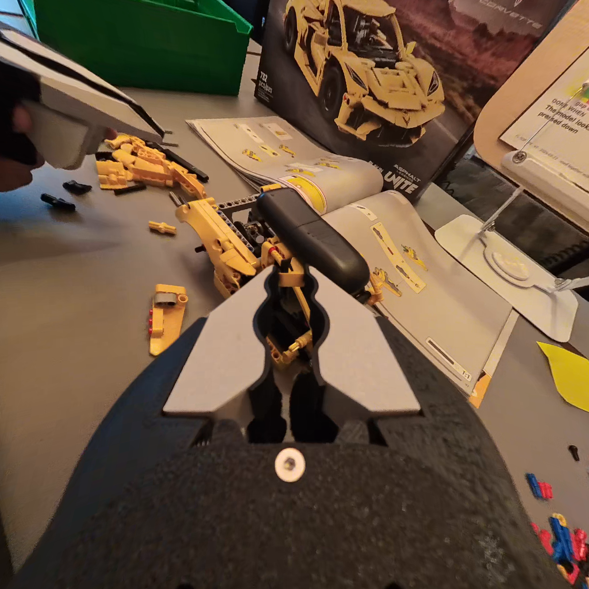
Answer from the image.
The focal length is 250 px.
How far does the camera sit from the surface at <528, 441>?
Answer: The camera is 23.0 cm from the surface at <528, 441>.
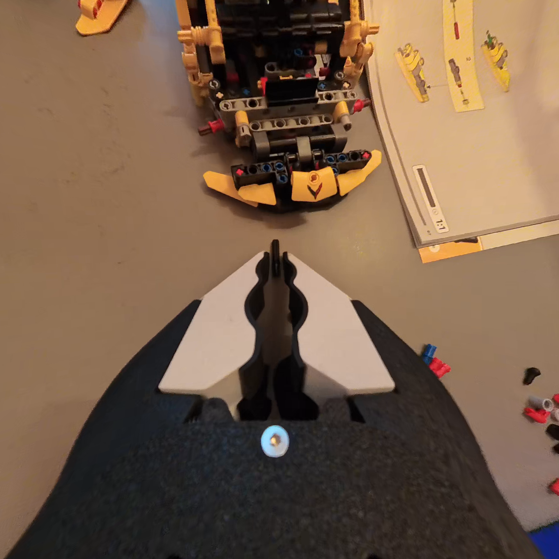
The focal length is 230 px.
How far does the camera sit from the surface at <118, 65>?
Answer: The camera is 16.5 cm from the surface at <118, 65>.
